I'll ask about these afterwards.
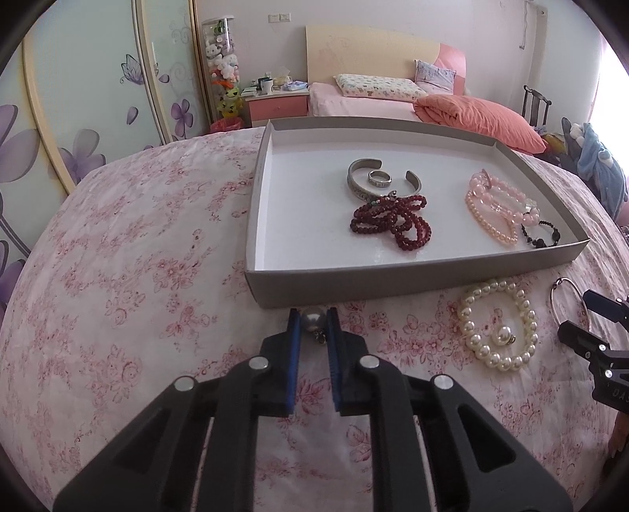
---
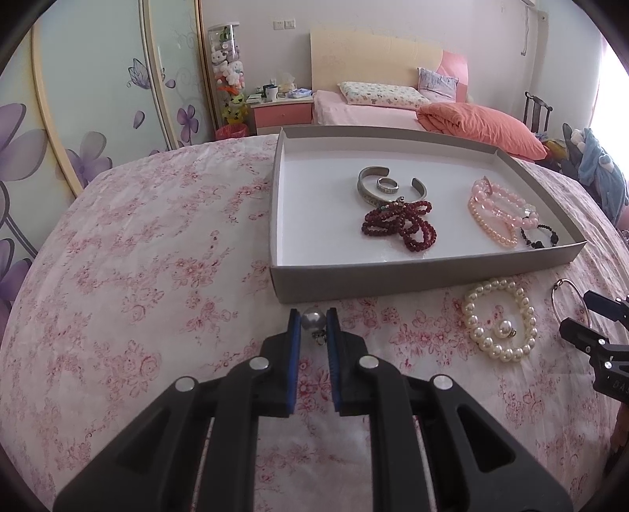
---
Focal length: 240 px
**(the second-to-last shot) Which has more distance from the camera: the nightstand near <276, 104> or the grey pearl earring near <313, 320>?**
The nightstand is more distant.

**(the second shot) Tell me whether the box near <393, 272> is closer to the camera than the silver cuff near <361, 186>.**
yes

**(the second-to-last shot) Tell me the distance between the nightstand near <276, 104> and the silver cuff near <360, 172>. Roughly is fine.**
1694mm

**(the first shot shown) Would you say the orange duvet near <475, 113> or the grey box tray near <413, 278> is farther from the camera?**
The orange duvet is deeper.

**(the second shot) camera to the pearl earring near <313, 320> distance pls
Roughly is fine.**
126mm.

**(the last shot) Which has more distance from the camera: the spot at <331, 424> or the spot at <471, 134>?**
The spot at <471, 134>, it's more distant.

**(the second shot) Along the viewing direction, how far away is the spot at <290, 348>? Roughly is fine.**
84mm, roughly.

